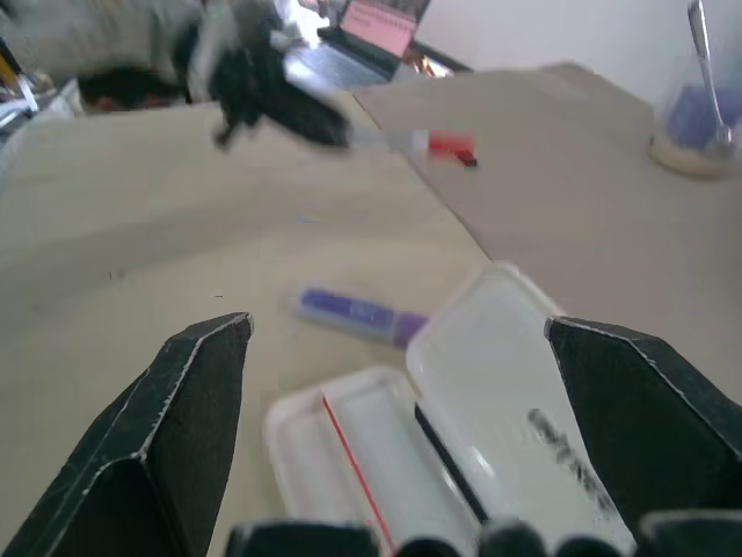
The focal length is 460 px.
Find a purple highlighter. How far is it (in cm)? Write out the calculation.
Position in the image: (362, 318)
Edges: (356, 333), (365, 300)
Size in the image = √((365 − 356)² + (333 − 300)²) = 34 px
Physical size ≈ 2.3 cm
Depth = focal length × physical size ÷ size in the image = 460 × 2.3 ÷ 34 = 31.1 cm
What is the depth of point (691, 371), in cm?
6.9
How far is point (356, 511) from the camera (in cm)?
22.7
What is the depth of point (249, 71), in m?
0.29
